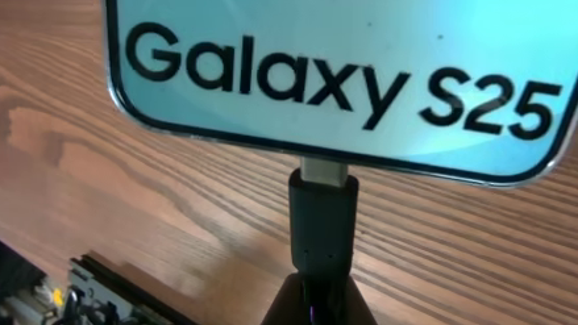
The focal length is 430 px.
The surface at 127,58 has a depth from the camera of 64 millimeters.
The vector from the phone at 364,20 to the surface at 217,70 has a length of 22 millimeters.
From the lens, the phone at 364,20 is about 56 millimeters away.
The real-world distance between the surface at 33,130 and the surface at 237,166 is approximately 328 millimeters.
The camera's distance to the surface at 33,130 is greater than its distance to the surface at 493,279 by 286 millimeters.
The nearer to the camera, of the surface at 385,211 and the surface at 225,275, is the surface at 385,211.
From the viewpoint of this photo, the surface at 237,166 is 371 millimeters away.
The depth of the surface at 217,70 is 63 millimeters.
